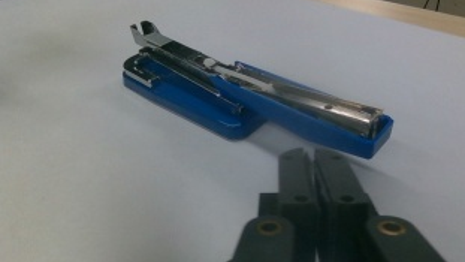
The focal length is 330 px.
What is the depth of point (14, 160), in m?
0.204
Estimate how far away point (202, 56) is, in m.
0.226
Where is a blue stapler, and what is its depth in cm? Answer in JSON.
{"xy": [229, 96], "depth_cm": 20.4}
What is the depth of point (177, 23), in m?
0.349
